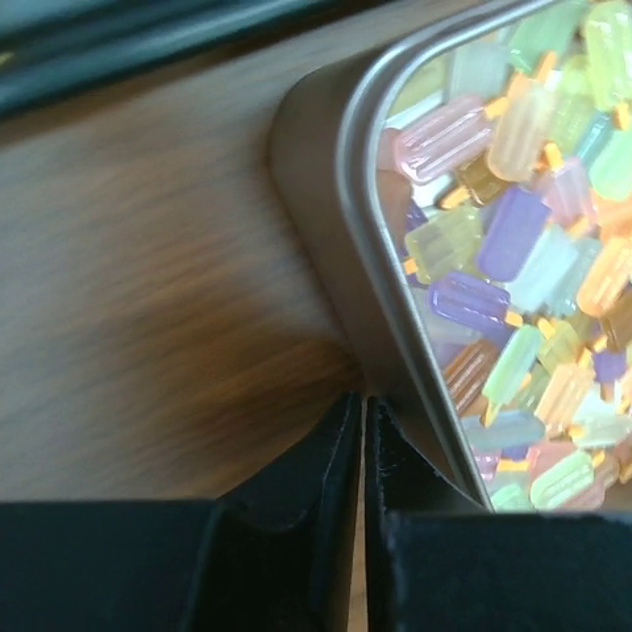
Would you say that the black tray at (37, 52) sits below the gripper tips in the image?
No.
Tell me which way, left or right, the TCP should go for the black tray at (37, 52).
Left.
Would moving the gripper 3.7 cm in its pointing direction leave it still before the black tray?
No.
